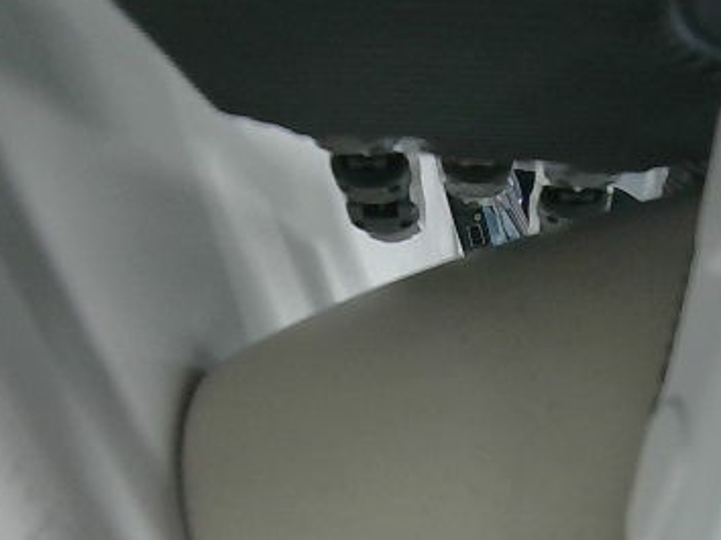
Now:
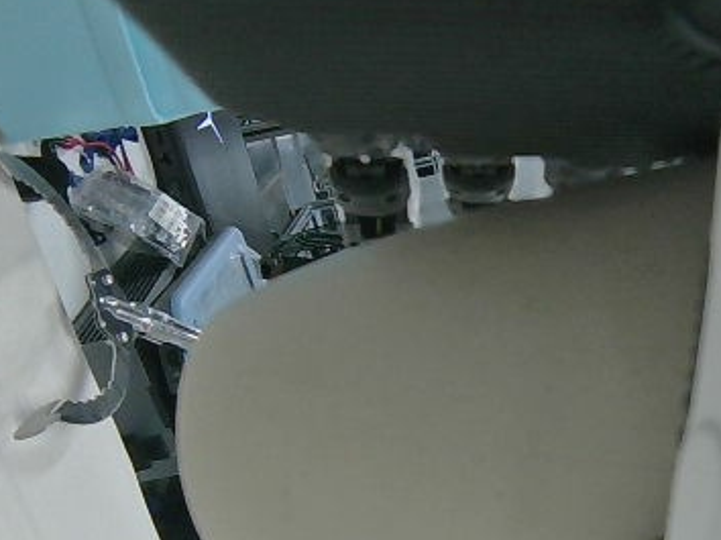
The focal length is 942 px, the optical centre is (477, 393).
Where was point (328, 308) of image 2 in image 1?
moved
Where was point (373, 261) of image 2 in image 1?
moved
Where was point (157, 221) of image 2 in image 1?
hidden
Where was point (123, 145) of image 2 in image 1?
hidden
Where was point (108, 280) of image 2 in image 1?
hidden
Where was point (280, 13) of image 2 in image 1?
on the gripper
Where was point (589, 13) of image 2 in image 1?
on the gripper
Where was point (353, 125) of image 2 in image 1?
on the gripper
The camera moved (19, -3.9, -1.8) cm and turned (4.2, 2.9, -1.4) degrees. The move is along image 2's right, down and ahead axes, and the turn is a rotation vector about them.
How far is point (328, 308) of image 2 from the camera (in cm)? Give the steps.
Match in image 1: it moved, so can't triangulate
Depth ≈ 11.9 cm
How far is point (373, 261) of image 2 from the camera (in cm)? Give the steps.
Match in image 1: it moved, so can't triangulate
Depth ≈ 11.9 cm
